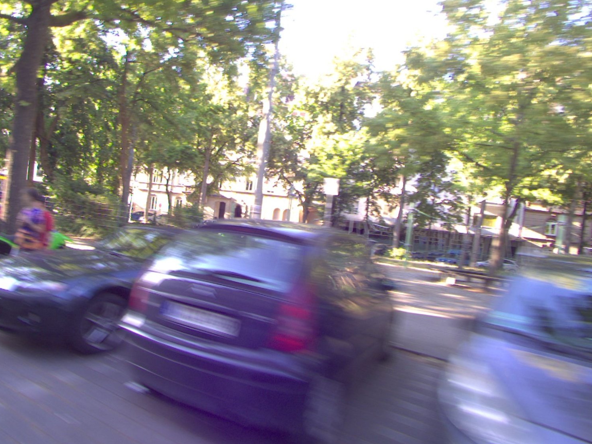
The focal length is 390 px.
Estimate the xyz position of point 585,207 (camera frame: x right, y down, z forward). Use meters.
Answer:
(24.64, -1.15, 35.19)

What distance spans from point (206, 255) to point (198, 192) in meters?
40.7

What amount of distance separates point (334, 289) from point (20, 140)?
8.59m

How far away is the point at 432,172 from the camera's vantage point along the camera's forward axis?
33049 mm

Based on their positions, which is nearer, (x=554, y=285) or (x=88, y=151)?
(x=554, y=285)

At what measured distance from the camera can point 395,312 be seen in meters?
4.69

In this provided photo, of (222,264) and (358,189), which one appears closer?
(222,264)

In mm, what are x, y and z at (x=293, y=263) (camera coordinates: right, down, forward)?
(-22, 262, 2581)

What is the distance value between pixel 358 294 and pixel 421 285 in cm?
897

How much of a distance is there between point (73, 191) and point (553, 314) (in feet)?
57.1

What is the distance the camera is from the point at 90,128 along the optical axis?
68.6 ft

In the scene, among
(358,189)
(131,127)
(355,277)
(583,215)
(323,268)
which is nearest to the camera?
(323,268)

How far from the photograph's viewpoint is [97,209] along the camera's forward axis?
48.0ft

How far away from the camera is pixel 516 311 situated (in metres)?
2.74

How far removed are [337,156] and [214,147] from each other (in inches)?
900

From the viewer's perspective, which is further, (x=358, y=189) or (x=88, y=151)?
(x=358, y=189)

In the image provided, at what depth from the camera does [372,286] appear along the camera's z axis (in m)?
3.99

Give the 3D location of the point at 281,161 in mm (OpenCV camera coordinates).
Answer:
(-1291, -4768, 32527)

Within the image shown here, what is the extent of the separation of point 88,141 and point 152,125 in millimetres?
5953

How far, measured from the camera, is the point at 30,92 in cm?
845

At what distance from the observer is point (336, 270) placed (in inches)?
117

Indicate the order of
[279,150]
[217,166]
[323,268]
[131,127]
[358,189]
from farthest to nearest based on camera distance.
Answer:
[217,166] → [279,150] → [358,189] → [131,127] → [323,268]

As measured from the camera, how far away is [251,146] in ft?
107
